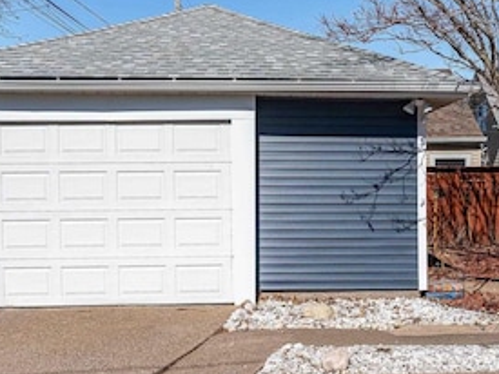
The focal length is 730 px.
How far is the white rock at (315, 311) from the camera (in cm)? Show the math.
Edges: (301, 310), (334, 313)
True span: about 35.9 cm
Span in the image = sqrt((334 - 301)^2 + (313 - 310)^2) = 33 px
Depth = focal length * true span / span in the image = 730 * 35.9 / 33 = 794.2 cm
